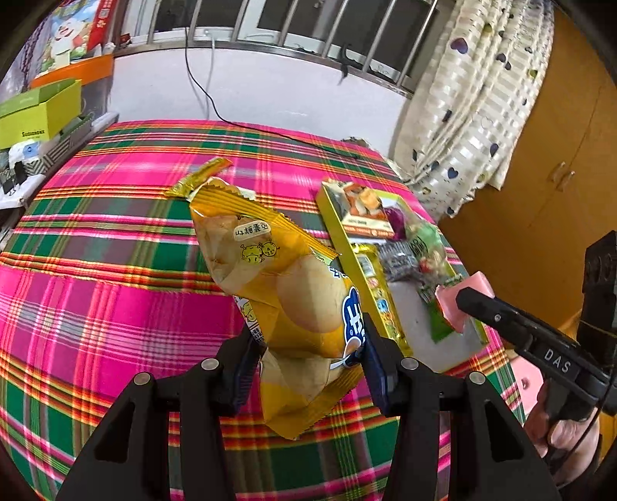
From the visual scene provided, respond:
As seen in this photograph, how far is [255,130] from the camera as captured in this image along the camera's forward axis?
0.492 metres

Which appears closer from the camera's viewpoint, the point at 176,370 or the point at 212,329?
the point at 176,370

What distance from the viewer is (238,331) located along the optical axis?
18.9 centimetres

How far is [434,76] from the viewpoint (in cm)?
49.0

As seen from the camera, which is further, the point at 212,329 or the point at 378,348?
the point at 212,329

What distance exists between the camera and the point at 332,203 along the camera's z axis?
0.965 ft

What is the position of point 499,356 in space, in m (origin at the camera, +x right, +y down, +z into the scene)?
(0.289, 0.146, 0.244)

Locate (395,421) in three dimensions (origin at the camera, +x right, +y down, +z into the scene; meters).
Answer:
(0.079, 0.145, 0.165)

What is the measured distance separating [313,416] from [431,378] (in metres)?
0.046

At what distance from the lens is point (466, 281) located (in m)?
0.153

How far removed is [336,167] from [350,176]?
3.8cm

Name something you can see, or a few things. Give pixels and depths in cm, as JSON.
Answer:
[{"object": "curtain", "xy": [470, 100], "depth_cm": 52.6}, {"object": "green-rimmed tray", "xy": [343, 239], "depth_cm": 26.3}, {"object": "yellow chip bag", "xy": [278, 292], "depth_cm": 7.3}]

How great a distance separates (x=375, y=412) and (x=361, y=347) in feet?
0.430

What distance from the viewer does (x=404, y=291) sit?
26.8 centimetres

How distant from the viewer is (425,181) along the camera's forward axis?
0.824 metres

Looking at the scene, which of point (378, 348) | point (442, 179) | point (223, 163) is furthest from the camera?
point (442, 179)

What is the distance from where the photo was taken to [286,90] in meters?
0.596

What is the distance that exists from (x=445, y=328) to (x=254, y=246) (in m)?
0.248
